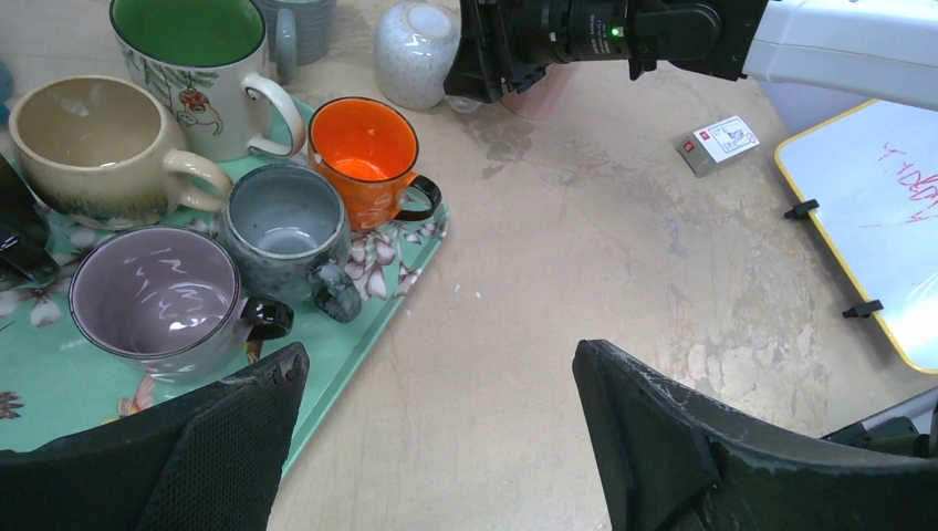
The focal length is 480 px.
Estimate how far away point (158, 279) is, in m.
0.330
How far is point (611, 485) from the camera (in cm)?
12.5
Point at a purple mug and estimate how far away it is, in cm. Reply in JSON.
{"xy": [164, 312], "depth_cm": 34.7}
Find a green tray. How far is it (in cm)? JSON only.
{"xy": [70, 387], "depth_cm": 32.3}
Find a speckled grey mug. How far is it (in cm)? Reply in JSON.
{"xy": [284, 235], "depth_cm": 40.8}
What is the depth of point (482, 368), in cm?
43.0
